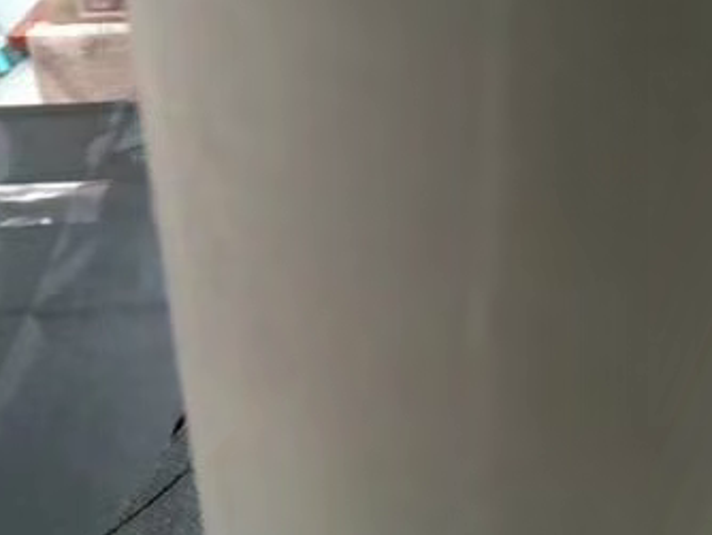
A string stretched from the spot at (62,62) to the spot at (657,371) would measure 43.7 inches.
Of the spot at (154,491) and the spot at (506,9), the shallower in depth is the spot at (506,9).
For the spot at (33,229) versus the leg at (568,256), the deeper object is the spot at (33,229).
